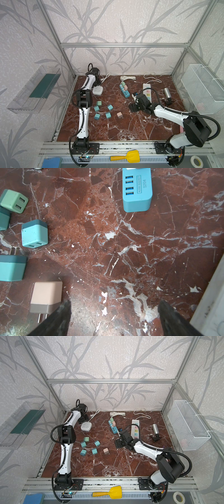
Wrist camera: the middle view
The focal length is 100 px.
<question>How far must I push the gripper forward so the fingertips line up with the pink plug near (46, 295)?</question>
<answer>2.1 inches.</answer>
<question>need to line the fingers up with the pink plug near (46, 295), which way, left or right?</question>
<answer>Left.</answer>
